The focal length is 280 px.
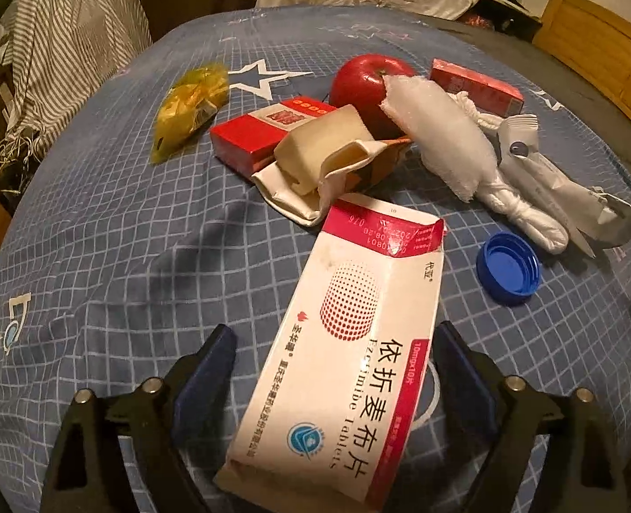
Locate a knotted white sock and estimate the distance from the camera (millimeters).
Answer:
(534, 216), 130 millimeters

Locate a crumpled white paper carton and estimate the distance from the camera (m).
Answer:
(328, 157), 0.123 m

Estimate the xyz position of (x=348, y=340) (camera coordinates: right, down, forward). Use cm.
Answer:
(1.3, 3.3, 10.5)

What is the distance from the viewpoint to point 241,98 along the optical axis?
9.53 inches

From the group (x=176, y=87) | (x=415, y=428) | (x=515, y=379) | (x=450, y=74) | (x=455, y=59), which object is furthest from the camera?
(x=455, y=59)

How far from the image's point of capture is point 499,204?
0.143 m

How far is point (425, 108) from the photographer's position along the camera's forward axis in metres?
0.130

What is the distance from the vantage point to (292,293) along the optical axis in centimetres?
12.1

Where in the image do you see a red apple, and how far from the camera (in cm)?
[368, 85], 17.1 cm

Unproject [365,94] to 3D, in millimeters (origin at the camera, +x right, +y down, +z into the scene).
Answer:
(35, -118, 174)

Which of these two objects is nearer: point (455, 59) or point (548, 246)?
point (548, 246)

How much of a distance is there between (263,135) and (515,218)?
0.164 metres

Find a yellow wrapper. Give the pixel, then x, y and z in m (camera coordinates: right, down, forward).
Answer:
[189, 108], at (-0.105, -0.120, 0.185)

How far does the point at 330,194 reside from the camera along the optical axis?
130mm

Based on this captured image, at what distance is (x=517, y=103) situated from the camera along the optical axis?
0.239m

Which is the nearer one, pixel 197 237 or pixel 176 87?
pixel 197 237

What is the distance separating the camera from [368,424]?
0.086 m

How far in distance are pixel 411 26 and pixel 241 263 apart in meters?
0.830

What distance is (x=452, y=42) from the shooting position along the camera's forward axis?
1.551ft

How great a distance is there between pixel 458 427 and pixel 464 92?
26.7cm
